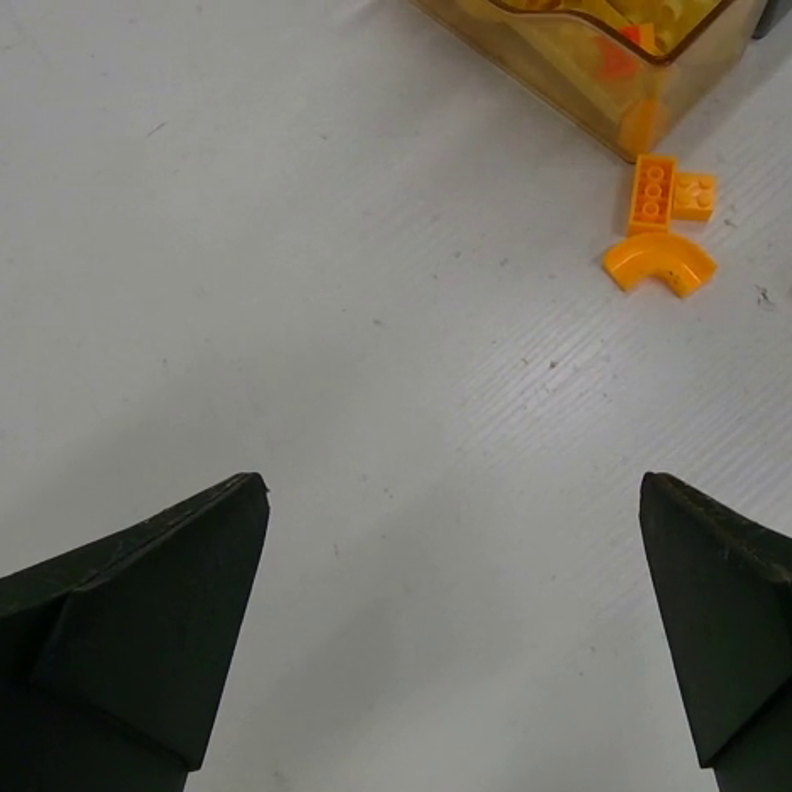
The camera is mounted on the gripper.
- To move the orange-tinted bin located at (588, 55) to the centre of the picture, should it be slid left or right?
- left
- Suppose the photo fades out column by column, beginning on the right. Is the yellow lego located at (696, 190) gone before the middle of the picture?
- yes
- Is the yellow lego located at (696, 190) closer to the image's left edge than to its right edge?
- no
